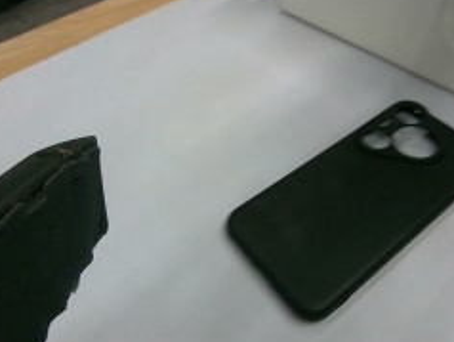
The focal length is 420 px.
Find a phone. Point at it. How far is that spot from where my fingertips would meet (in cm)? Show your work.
Where the fingertips would meet: at (305, 147), depth ≈ 11.2 cm
Phone: at (321, 230), depth ≈ 22.9 cm
Forward = object depth - fingertip depth = 22.9 - 11.2 = 11.7 cm
Right of the fingertips ≈ 1.9 cm
Down from the fingertips ≈ 4.8 cm
Total distance = √(forward² + right² + down²) = √(11.7² + 1.9² + 4.8²) = 12.8 cm
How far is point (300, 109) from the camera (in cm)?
31.0
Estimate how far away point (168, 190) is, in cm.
26.2
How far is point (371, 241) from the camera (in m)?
0.22
